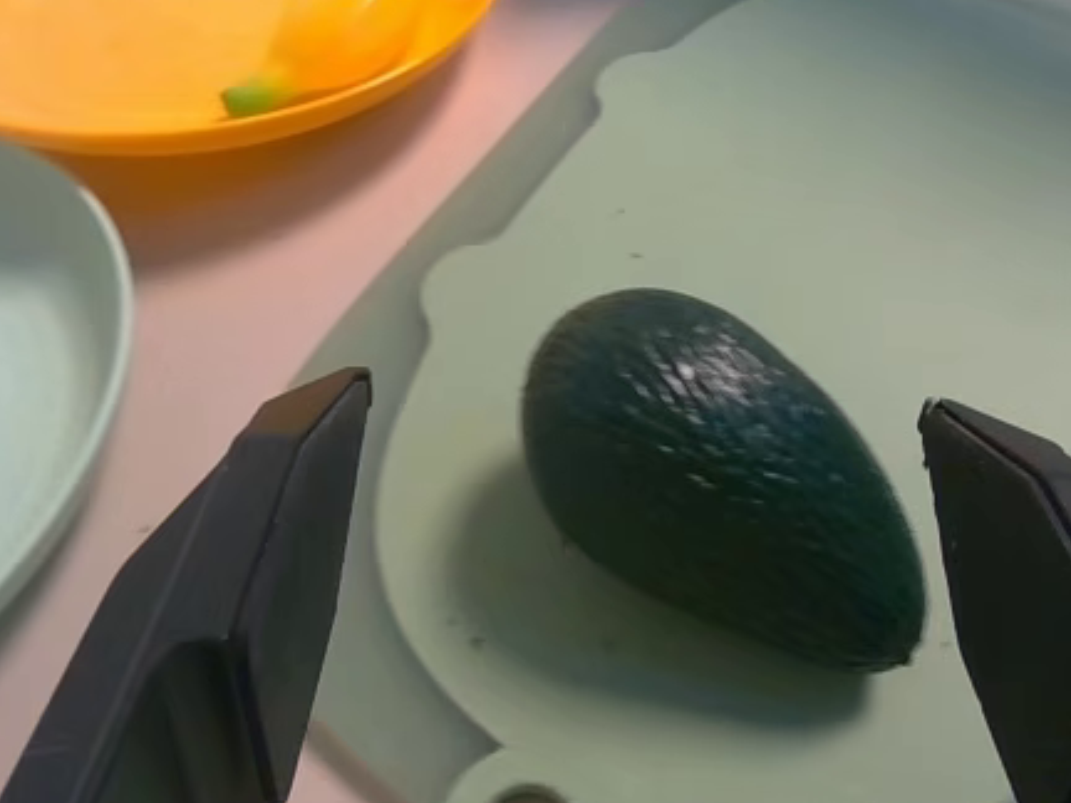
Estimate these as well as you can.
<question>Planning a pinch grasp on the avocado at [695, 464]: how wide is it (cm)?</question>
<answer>4.8 centimeters</answer>
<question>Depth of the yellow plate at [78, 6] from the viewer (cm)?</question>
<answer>34.7 centimeters</answer>
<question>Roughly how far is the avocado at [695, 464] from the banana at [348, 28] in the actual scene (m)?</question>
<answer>0.196 meters</answer>
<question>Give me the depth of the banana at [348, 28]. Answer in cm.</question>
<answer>29.5 centimeters</answer>
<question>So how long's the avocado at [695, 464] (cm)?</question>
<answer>8.3 centimeters</answer>
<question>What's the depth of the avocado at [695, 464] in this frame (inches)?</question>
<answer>6.5 inches</answer>
